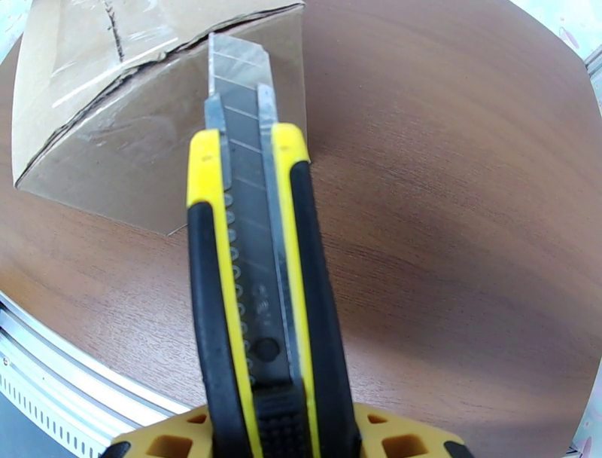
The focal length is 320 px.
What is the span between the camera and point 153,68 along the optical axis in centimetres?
8.1

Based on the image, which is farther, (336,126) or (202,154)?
(336,126)

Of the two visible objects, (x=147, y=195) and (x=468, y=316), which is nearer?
(x=147, y=195)

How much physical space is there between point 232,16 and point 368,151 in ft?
0.612

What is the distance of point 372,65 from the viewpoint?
0.855 feet

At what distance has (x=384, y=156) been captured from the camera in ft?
0.816

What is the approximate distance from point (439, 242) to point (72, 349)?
1.127 feet

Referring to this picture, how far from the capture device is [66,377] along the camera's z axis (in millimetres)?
228

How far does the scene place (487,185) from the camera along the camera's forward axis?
0.809 ft

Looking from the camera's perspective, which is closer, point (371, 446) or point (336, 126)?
point (371, 446)

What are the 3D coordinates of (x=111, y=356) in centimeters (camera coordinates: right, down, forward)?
(-15.7, 9.1, 23.1)

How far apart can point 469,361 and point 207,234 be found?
10.12 inches

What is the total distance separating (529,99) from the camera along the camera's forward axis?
261 mm

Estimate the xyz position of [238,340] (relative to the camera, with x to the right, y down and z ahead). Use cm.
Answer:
(-1.1, 1.8, 6.2)

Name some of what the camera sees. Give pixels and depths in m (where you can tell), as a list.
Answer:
- yellow-and-black utility knife (256, 249): 0.068 m
- box (113, 113)

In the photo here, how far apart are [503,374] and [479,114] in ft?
0.840

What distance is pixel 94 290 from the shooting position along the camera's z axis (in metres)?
0.237

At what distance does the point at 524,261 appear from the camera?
0.782ft
